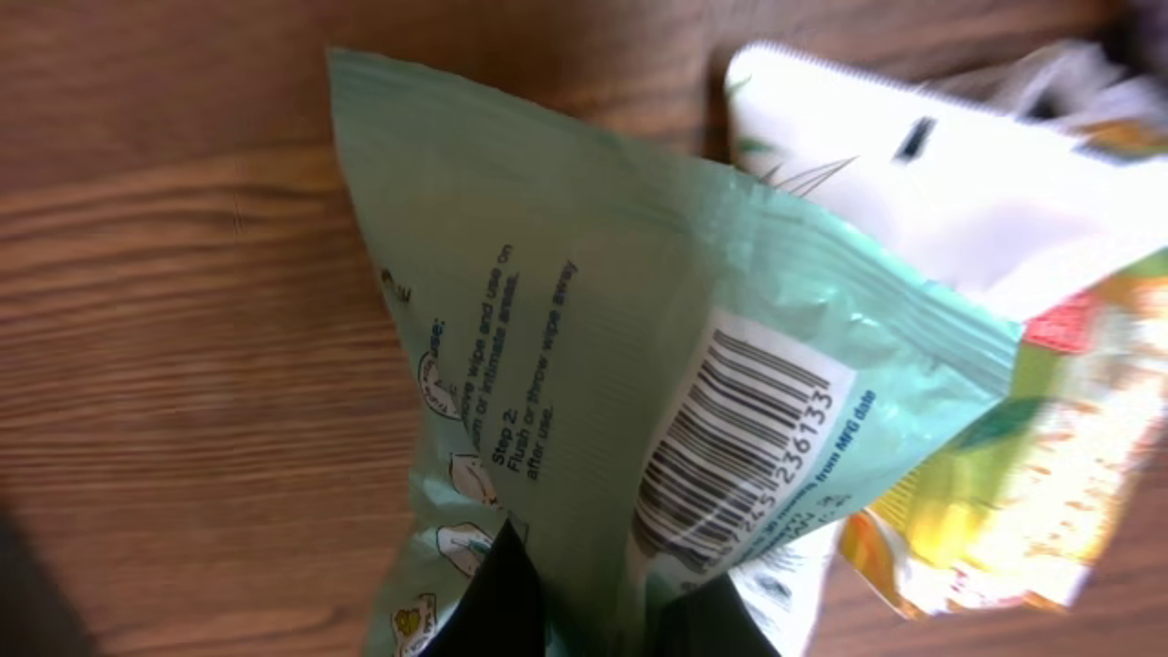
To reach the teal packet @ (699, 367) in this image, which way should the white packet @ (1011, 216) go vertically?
Down
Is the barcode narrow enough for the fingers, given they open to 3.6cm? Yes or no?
Yes
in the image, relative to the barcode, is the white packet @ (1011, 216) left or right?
Right
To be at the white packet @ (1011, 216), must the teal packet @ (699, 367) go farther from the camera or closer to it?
Farther
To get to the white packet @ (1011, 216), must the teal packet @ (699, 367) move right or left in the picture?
Right
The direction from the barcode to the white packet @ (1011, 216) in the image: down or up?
Up
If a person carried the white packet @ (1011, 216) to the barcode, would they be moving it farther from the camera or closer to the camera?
Closer
